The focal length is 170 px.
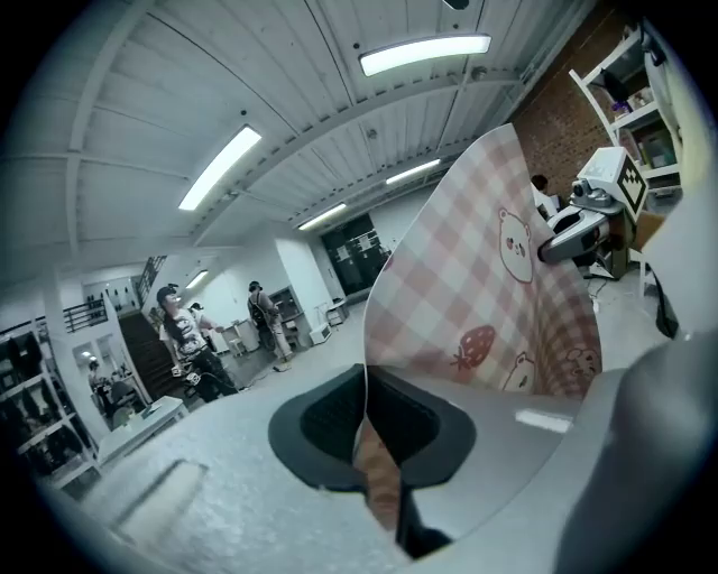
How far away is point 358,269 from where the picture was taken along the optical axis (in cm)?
551.3

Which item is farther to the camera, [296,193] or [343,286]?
[343,286]

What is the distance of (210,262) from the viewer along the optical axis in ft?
12.07

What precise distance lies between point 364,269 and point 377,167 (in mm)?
3086

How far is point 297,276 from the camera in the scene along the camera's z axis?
144.76 inches

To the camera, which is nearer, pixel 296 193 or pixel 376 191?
pixel 296 193

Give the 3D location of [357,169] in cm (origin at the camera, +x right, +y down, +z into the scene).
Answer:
(-9.3, -220.2, 296.4)

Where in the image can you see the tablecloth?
(482, 302)

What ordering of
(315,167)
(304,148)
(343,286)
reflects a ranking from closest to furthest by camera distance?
1. (304,148)
2. (315,167)
3. (343,286)

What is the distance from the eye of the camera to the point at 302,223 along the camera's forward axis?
355.0 cm

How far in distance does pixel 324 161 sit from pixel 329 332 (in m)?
3.23

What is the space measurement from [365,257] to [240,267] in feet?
11.68

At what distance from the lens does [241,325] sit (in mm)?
3574

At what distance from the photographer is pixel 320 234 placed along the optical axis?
541.9 cm

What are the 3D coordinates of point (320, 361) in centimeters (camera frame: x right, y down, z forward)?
(-64.6, 123.1, 244.5)

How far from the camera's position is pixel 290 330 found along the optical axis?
3192mm

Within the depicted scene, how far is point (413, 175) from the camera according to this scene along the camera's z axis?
3.91m

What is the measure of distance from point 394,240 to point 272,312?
3.99 meters
